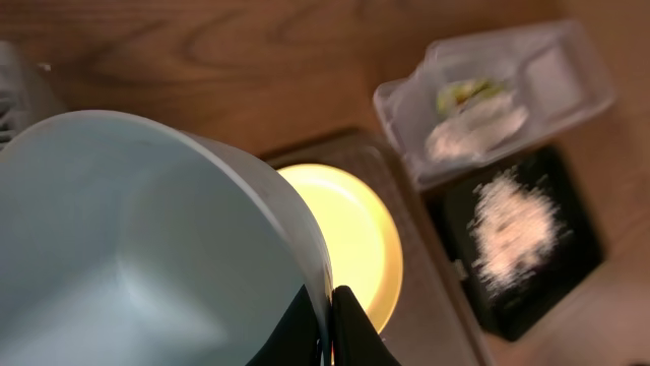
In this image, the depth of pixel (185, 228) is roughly 13.1 centimeters.
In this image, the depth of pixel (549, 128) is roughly 52.8 centimeters.
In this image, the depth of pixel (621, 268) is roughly 54.8 centimeters.
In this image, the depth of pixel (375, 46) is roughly 44.3 centimeters.
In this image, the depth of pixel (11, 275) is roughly 11.7 centimeters.
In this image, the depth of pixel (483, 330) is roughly 37.8 centimeters.
